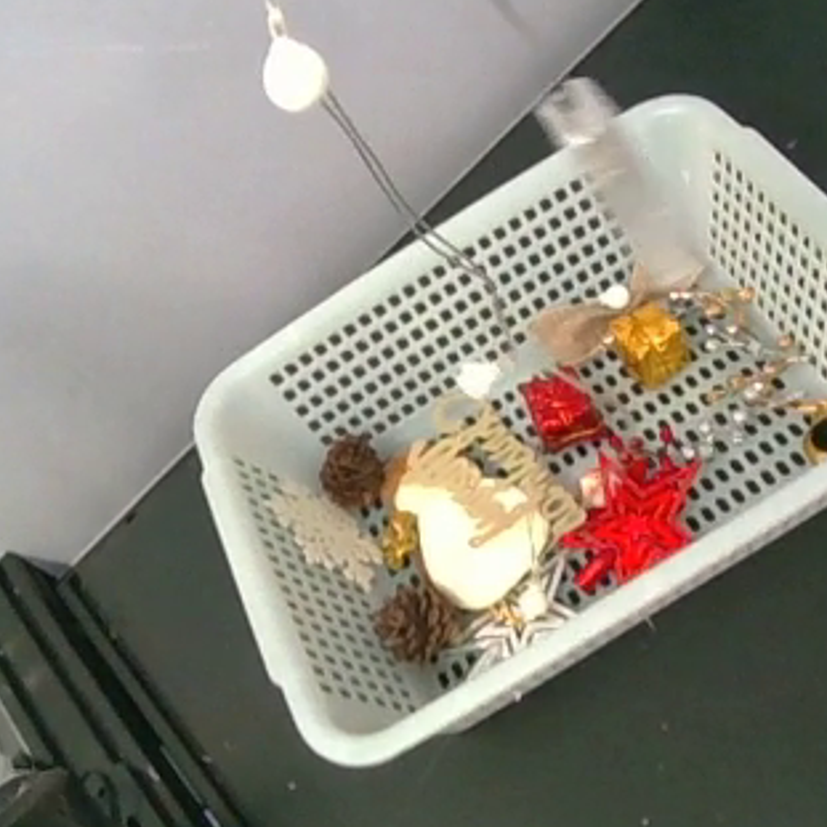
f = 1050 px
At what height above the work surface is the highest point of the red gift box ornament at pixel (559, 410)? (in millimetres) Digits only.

41

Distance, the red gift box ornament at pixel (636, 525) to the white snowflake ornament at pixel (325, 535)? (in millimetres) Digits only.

179

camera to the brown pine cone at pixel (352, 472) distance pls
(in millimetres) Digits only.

633

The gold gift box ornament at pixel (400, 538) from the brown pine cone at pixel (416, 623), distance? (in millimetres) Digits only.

65

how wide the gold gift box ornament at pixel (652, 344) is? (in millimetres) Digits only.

37

